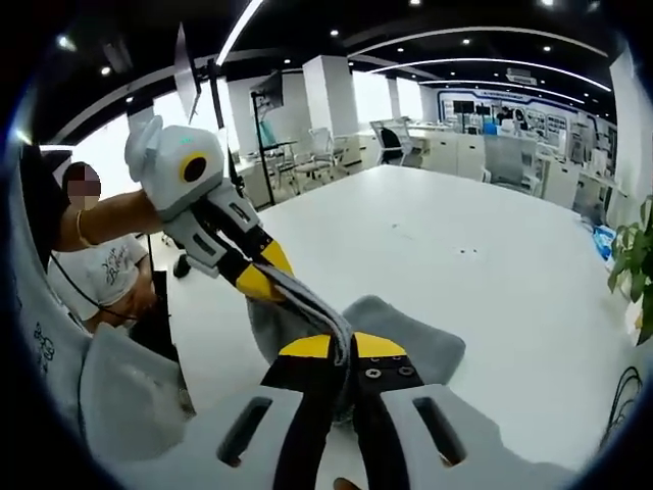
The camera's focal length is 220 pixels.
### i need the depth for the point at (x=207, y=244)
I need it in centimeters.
Looks like 16.4 centimeters.

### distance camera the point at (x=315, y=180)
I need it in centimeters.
366.2 centimeters or so.

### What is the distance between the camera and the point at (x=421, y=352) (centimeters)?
Roughly 24.8 centimeters.

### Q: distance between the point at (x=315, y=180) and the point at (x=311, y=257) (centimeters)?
Around 334.6 centimeters, point to point.

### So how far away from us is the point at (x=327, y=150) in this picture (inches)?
About 126.9 inches from the camera.

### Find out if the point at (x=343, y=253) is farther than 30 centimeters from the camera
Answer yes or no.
Yes

